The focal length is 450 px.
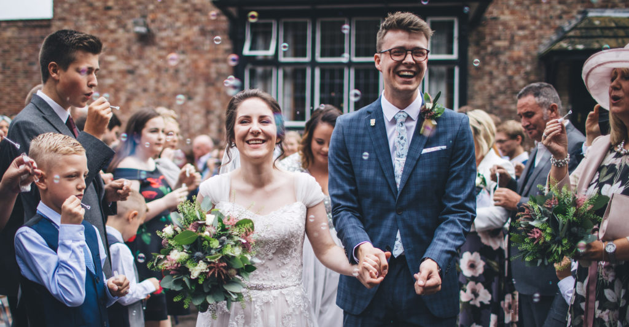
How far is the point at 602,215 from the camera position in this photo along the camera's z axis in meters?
2.73

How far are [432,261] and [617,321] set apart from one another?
1.14 m

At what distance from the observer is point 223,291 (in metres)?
2.32

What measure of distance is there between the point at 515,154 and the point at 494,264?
1.65 metres

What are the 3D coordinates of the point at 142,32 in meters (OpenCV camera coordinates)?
(-4.36, -3.31, 11.41)

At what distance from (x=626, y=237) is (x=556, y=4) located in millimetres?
9889

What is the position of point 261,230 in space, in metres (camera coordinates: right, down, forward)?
(-0.31, 0.40, 2.66)

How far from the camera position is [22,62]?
12.6 m

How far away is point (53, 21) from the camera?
12.0 meters

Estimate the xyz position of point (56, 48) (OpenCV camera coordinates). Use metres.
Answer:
(-1.74, -0.78, 3.05)

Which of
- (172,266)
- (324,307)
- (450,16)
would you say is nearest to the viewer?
(172,266)

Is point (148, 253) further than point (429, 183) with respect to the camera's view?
Yes

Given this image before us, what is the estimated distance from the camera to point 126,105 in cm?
1164

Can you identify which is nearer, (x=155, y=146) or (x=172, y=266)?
(x=172, y=266)

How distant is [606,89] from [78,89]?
11.7ft

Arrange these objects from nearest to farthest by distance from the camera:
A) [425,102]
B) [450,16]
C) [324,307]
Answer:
[425,102]
[324,307]
[450,16]

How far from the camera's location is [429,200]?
252 centimetres

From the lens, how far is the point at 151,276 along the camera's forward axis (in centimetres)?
441

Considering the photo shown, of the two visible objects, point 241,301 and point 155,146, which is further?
point 155,146

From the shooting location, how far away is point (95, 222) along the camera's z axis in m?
3.05

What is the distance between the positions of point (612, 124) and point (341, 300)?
197cm

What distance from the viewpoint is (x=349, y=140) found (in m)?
2.66

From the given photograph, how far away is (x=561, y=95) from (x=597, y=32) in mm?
1430
